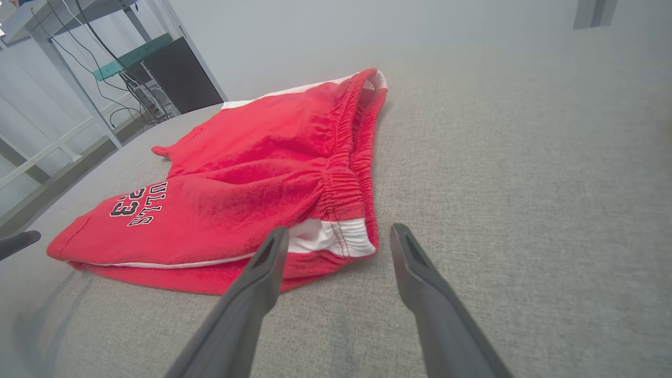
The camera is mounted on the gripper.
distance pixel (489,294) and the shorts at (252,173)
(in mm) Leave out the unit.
168

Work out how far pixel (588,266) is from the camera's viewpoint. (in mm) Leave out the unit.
111

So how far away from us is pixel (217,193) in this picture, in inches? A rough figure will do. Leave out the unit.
7

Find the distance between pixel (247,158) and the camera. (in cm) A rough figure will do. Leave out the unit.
23

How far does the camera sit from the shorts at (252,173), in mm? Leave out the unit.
195

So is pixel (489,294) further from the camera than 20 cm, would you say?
no

